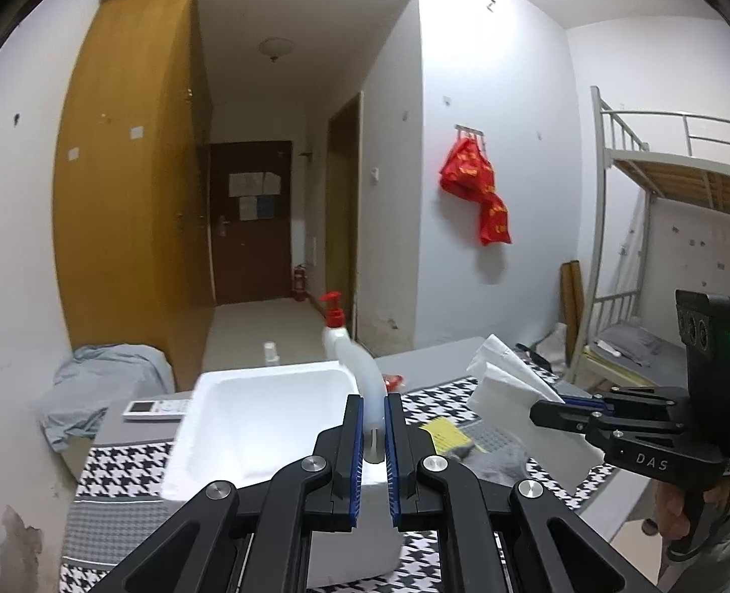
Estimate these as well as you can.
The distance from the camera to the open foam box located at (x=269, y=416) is 1.0 feet.
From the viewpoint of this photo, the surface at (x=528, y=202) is 5.8 feet away.
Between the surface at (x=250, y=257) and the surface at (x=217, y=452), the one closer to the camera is the surface at (x=217, y=452).
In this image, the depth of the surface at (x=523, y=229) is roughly 5.9 feet.
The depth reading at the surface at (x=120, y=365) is 3.3 feet.
